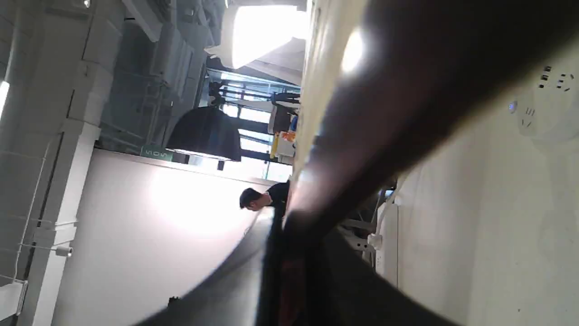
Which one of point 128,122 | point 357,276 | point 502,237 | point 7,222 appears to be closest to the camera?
point 357,276

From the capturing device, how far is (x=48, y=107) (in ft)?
12.89

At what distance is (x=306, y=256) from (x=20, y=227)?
4.43 metres

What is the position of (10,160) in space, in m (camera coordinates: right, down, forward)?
(-2.617, 0.193, 3.812)

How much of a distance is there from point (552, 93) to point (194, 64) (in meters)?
5.98

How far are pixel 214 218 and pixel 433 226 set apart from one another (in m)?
3.52

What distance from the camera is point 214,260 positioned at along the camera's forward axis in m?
3.91

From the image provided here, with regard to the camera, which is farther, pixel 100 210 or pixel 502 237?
pixel 100 210

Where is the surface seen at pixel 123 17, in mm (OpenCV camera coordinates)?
(-1876, -1335, 4532)

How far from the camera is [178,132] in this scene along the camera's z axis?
153.24 inches

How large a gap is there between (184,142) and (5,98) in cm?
158.7

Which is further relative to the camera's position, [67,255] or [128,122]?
[128,122]

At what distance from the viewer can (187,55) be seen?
609.9cm

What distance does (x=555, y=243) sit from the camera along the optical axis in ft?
1.47

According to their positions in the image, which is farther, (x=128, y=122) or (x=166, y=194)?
(x=128, y=122)

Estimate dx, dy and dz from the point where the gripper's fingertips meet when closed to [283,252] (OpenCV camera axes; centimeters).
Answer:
(-0.2, -0.5, -3.3)

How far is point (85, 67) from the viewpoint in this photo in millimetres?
4052

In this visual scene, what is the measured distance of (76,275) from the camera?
12.863 feet

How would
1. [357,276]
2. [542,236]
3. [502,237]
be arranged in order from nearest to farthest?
[357,276] < [542,236] < [502,237]

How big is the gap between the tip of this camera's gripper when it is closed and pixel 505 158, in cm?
53.8

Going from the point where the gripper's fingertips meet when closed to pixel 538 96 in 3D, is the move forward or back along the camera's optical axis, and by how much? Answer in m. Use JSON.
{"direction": "forward", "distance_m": 0.347}

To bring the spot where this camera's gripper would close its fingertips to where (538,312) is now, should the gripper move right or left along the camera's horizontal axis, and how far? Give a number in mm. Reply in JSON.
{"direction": "right", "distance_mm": 267}

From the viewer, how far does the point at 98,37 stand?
4.12m

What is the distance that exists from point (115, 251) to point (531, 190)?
4124 millimetres

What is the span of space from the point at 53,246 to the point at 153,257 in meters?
0.86

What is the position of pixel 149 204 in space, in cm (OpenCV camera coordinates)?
(-143.4, 64.9, 409.5)

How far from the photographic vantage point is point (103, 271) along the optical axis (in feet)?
12.85
